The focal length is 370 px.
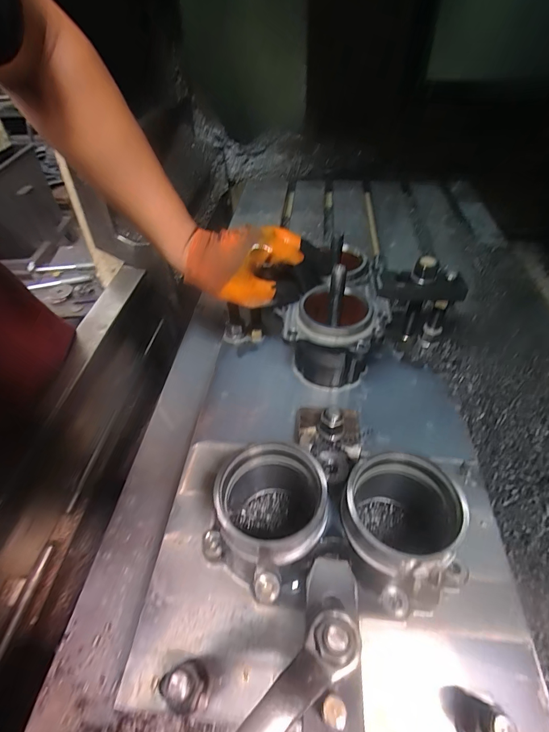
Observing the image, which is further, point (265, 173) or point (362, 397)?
point (265, 173)

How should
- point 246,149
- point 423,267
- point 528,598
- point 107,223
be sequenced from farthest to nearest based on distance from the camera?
point 246,149 → point 107,223 → point 423,267 → point 528,598

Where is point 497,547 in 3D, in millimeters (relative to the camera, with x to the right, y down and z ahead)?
(203, 165, 336)

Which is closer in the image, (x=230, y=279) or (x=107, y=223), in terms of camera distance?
(x=230, y=279)

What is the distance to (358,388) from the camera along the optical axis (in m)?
0.449

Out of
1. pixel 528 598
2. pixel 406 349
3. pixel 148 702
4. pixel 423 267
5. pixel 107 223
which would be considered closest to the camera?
pixel 148 702

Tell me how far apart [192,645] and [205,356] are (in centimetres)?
38.2

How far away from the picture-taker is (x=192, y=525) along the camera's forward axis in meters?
0.339

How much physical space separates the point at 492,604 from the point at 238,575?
0.678 feet

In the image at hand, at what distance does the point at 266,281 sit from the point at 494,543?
33.9 cm

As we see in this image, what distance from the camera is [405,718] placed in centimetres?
24.8

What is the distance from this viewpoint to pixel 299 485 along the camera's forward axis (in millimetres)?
372

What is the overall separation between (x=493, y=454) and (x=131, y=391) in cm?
74.5

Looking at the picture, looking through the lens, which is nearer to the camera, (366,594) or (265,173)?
(366,594)

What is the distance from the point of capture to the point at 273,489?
14.77 inches

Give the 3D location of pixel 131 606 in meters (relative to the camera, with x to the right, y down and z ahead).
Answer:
(-0.130, 0.218, 0.335)

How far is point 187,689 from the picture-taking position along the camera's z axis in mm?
244

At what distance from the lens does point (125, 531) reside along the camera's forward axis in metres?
0.381

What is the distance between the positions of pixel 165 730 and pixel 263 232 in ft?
1.468

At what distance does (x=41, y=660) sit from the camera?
2.047ft

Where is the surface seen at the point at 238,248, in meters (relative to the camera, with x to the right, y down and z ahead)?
(-0.038, -0.126, 0.395)

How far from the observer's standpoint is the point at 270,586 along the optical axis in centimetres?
29.5

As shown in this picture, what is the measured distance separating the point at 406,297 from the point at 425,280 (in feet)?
0.092
